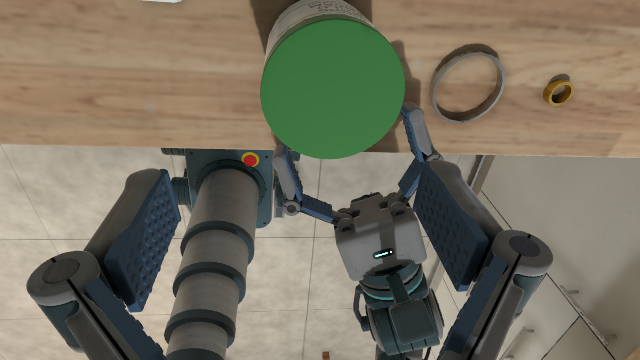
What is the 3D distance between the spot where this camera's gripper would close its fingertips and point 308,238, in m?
1.562

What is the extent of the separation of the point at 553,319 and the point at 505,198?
1.355ft

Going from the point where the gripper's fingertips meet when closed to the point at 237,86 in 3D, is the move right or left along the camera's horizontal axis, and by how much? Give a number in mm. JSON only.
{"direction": "left", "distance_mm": 62}

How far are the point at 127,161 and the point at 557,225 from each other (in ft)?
4.969

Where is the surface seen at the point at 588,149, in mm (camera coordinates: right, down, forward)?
(286, -32, 360)

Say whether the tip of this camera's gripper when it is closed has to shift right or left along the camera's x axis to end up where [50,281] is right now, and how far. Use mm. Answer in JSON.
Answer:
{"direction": "left", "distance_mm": 56}

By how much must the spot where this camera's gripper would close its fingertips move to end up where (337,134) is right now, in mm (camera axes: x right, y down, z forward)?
(20, -33, 83)

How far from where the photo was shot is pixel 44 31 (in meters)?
0.252

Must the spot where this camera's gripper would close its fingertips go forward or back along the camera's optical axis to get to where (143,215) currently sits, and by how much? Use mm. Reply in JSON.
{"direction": "back", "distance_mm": 31}

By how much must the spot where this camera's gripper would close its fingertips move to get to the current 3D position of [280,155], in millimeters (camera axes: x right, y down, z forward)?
(-23, -23, 127)

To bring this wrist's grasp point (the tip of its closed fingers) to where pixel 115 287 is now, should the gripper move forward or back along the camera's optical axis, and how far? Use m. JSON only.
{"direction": "back", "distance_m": 0.036}

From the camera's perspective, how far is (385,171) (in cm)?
147.7

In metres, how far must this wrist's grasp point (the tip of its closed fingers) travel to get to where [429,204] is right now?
0.051

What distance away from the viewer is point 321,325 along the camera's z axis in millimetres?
2119

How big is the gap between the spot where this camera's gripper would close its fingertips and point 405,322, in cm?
14.3

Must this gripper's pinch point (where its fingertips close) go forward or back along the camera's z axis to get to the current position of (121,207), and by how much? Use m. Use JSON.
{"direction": "back", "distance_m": 0.031}

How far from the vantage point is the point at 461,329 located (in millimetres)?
75

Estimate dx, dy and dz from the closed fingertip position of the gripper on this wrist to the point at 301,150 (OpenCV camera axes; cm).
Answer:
(-0.4, -2.3, 8.8)

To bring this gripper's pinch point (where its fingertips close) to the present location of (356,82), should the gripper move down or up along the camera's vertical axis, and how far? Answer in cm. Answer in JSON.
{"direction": "up", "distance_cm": 6.1}

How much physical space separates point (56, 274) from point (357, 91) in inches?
6.59
